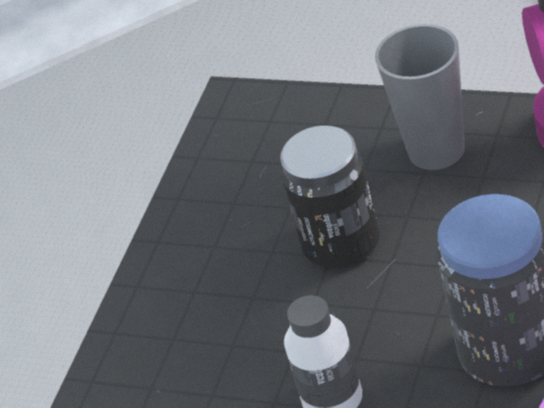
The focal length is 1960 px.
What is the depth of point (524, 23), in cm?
158.7
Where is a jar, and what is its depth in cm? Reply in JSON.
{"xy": [495, 287], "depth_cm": 138.1}
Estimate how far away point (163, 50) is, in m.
2.923
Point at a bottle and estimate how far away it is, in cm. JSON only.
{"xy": [320, 356], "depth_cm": 142.7}
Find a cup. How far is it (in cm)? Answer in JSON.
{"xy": [425, 92], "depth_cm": 157.6}
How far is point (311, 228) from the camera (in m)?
1.554
